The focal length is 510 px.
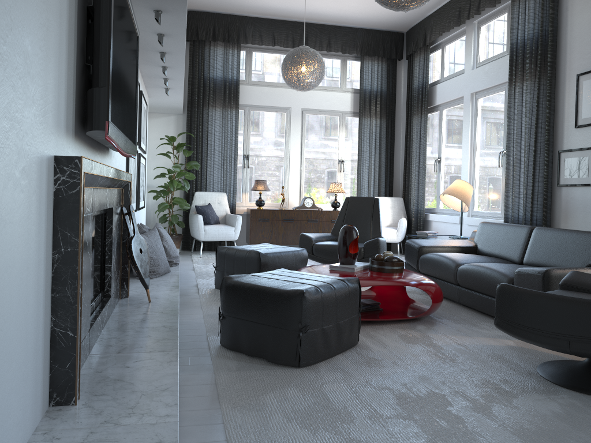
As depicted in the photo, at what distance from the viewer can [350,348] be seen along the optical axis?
2720mm

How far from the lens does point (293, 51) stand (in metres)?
5.78

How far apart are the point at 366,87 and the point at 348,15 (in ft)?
3.46

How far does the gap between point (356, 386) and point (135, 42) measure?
207 centimetres

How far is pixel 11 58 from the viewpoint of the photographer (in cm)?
114

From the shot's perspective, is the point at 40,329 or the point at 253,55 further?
the point at 253,55

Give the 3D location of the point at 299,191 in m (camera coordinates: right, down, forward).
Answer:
(0.06, -0.14, 7.50)

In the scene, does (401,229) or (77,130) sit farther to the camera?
(401,229)

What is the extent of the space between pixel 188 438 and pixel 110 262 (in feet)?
4.14

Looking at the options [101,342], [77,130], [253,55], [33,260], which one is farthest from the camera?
[253,55]

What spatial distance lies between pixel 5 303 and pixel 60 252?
43 cm

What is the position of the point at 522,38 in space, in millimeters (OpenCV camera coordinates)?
(2225, -1588, 5010)

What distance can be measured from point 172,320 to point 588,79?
3887 millimetres

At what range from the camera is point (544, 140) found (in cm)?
475

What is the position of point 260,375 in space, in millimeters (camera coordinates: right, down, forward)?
(-159, 783, 2297)

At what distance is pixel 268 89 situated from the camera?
7364mm

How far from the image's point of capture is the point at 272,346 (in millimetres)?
2448

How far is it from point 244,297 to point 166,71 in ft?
8.46

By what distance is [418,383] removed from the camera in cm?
226

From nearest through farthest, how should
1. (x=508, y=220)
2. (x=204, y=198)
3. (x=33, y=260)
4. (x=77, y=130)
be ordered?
(x=33, y=260), (x=77, y=130), (x=508, y=220), (x=204, y=198)

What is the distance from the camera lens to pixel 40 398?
146 centimetres

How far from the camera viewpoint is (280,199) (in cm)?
745

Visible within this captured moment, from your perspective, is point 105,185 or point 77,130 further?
point 105,185
